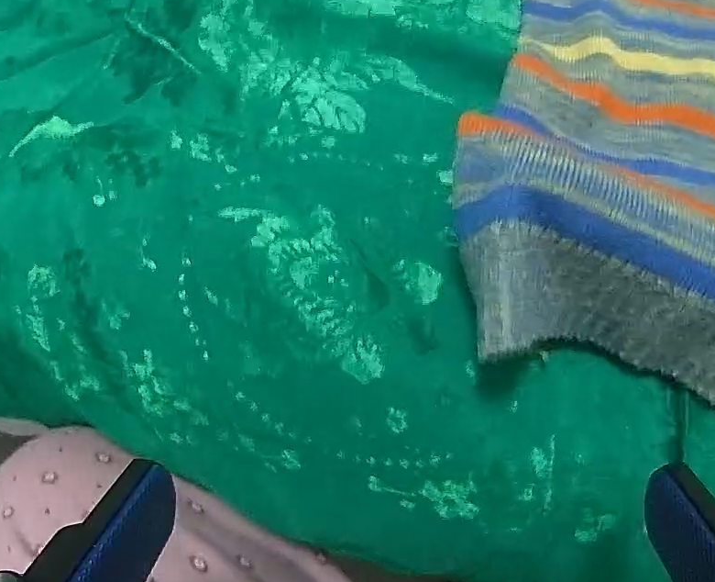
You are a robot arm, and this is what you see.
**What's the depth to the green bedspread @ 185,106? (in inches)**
Its depth is about 7.8 in.

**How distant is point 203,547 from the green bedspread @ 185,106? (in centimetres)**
My estimate is 15.1 cm.

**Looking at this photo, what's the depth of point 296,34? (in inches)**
Close to 8.2 in.

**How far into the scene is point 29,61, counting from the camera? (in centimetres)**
Close to 22.5 cm.

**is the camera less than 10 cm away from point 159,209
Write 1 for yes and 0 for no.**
0

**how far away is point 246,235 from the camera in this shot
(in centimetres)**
The camera is 16.4 cm from point 246,235.

